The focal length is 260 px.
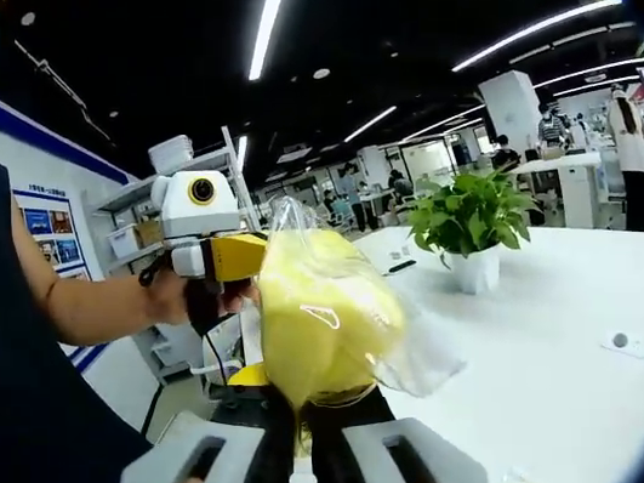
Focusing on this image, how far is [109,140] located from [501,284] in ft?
12.642

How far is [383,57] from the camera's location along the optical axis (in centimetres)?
281.2

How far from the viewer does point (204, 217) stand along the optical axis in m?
0.212

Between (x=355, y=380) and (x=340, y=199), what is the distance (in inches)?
223.80

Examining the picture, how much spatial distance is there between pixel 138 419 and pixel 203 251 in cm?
224.6

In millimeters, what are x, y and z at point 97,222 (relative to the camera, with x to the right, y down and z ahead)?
(-2147, -199, 1753)

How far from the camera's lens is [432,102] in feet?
15.838

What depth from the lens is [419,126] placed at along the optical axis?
524.5 centimetres

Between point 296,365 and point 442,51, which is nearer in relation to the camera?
point 296,365

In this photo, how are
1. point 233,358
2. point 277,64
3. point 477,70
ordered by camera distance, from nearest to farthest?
point 233,358
point 277,64
point 477,70

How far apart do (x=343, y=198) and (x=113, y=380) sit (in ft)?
17.356

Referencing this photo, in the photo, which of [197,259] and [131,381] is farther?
[131,381]

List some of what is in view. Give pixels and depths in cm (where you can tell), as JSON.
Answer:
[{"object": "white table", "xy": [568, 348]}, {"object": "potted plant", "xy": [469, 221], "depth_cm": 48.5}, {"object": "clear plastic bag", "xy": [324, 310]}]

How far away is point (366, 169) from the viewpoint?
551.9cm

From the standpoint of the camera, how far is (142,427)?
1.233 metres

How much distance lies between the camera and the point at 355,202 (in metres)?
5.589

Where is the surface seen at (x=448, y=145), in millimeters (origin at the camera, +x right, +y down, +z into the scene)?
(2906, -2196, 5047)

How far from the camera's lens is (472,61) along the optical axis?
109.46 inches
